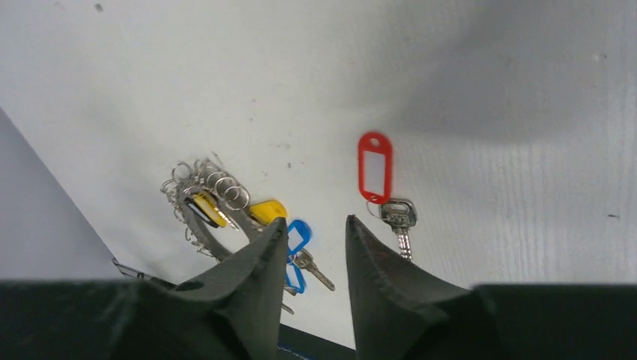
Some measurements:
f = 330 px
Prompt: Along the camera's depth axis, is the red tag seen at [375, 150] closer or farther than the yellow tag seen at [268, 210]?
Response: Closer

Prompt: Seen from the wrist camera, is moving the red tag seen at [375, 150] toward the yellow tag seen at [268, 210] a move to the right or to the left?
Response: Left

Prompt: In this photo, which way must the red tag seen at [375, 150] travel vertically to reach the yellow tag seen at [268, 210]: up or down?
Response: Down

